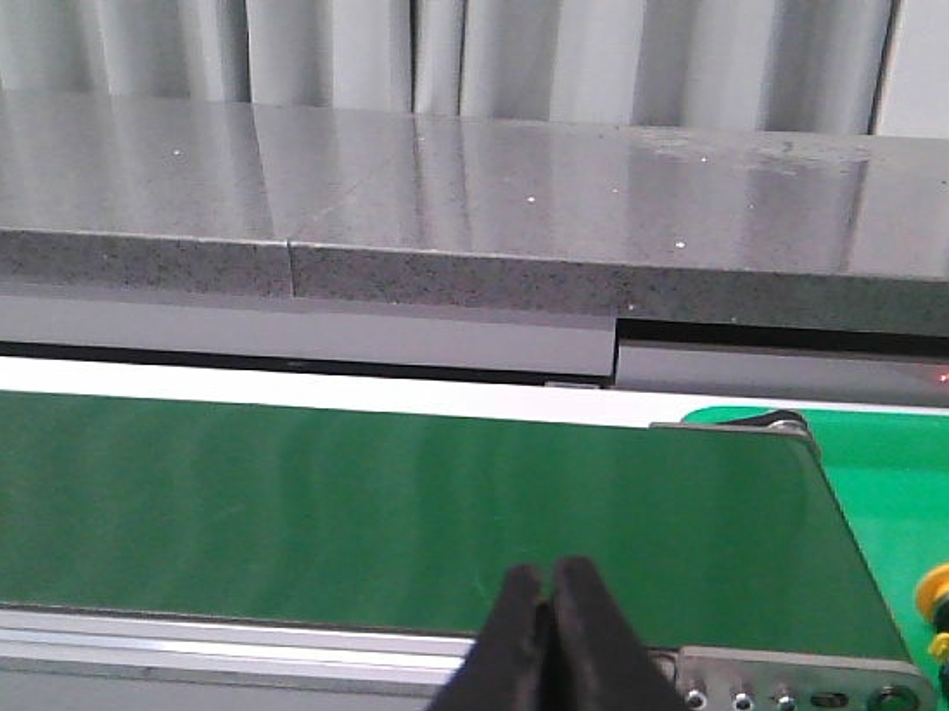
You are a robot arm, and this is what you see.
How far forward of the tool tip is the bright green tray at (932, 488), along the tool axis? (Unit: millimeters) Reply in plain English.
341 mm forward.
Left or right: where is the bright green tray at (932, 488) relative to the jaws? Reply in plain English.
My answer: right.
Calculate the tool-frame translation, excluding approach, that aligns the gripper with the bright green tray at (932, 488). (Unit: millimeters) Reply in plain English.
Move the gripper 215 mm right and 150 mm down.
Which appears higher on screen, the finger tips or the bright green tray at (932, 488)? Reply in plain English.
The bright green tray at (932, 488) is higher in the image.
